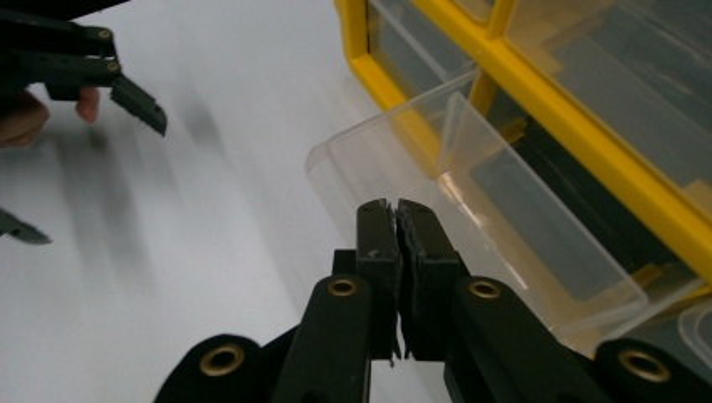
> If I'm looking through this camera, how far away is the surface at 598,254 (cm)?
14 cm
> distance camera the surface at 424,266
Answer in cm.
7 cm
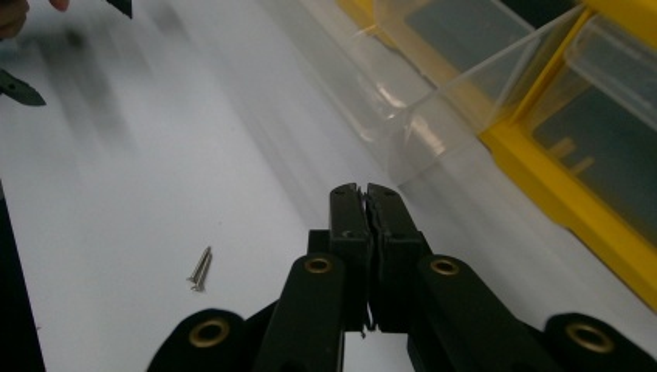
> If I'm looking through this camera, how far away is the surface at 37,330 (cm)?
22 cm
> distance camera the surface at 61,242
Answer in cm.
24 cm
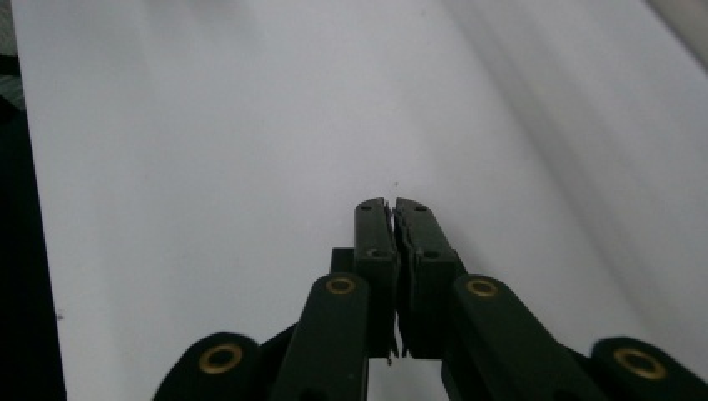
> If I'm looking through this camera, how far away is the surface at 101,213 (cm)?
14 cm
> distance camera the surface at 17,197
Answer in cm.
16 cm
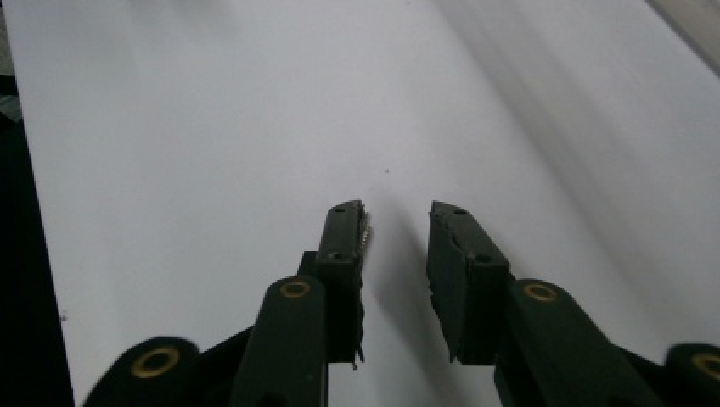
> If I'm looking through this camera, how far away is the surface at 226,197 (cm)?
14 cm
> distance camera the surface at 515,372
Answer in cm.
6 cm
